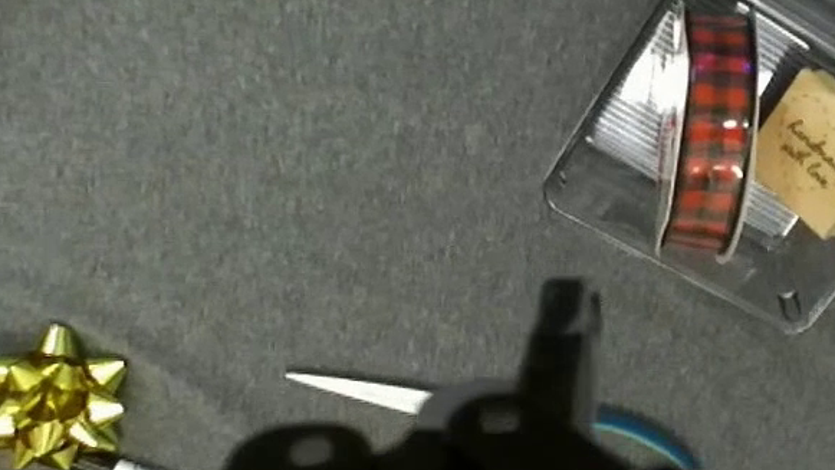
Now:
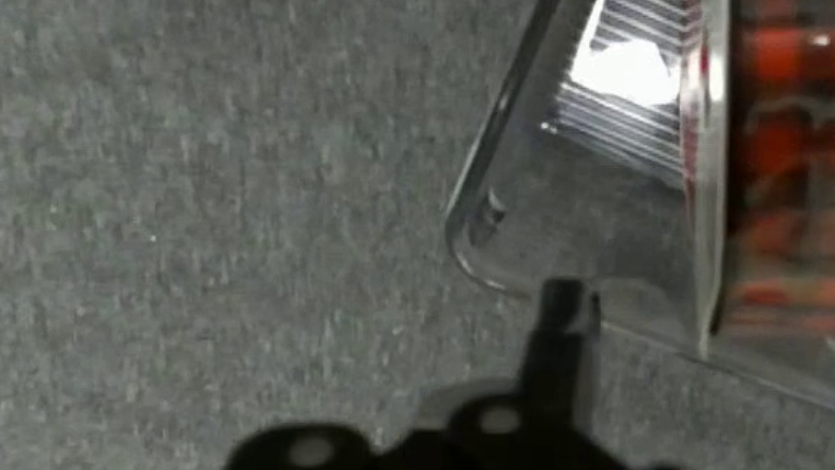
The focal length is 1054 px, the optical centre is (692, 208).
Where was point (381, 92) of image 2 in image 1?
[505, 110]
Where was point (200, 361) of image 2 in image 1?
[378, 242]
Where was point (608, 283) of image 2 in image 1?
[610, 225]
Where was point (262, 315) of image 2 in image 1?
[419, 221]
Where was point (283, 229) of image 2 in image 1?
[440, 176]
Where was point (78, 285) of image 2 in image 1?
[323, 192]
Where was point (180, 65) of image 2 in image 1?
[404, 84]
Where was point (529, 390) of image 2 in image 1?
on the gripper
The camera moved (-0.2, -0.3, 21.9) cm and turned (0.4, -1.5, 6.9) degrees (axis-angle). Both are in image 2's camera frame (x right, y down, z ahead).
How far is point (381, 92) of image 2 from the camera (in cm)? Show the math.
Same point in image 1: (505, 110)
Lens distortion: small
Without the rotation = (505, 110) rotated by (-0.4, 1.5, -6.9) degrees = (523, 139)
Parallax in x = 523 - 381 = 142 px
Pixels from centre = 523 - 692 = -169 px
Depth = (focal length * move right - pixels from centre * move ahead) / parallax = (1054 * (-0.2) - (-169) * 21.9) / 142 = (-210.8 - (-3701.1)) / 142 = 3490.3 / 142 = 24.6 cm
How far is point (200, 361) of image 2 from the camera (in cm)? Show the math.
Same point in image 1: (378, 242)
Lens distortion: small
Without the rotation = (378, 242) rotated by (-0.4, 1.5, -6.9) degrees = (414, 285)
Parallax in x = 414 - 200 = 214 px
Pixels from centre = 414 - 692 = -278 px
Depth = (focal length * move right - pixels from centre * move ahead) / parallax = (1054 * (-0.2) - (-278) * 21.9) / 214 = (-210.8 - (-6088.2)) / 214 = 5877.4 / 214 = 27.5 cm
